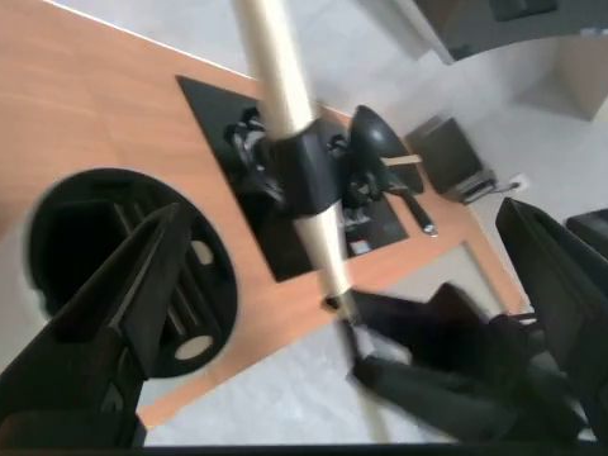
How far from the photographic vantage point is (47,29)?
0.557 metres

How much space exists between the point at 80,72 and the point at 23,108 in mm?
129

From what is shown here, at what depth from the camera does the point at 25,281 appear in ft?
0.647

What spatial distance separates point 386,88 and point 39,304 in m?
1.244

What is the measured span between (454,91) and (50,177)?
1.457 meters

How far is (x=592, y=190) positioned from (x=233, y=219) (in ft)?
6.026

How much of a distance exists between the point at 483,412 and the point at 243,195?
2.053 feet

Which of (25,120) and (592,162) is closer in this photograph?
(25,120)

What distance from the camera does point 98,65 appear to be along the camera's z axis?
2.001ft

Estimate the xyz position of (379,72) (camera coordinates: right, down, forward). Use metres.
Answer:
(0.217, -0.444, 1.157)

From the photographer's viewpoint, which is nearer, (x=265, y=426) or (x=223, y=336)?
(x=223, y=336)

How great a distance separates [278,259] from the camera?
0.734m

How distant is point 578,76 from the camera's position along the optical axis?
61.43 inches

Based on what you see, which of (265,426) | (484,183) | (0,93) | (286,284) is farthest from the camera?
(484,183)

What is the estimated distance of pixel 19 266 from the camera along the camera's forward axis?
200 millimetres

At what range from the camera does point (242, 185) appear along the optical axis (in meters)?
0.754

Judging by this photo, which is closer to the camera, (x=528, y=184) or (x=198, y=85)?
(x=198, y=85)

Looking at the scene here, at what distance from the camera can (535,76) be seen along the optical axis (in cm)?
175.1

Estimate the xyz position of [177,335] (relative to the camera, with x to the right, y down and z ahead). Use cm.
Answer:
(-7.3, 6.2, 23.9)

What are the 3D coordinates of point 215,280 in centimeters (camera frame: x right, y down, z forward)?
(-6.1, 3.7, 28.8)

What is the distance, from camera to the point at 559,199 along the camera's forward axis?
1.873 metres

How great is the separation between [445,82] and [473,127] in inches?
26.96

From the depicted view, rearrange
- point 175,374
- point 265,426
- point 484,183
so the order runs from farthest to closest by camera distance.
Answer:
point 484,183 → point 265,426 → point 175,374
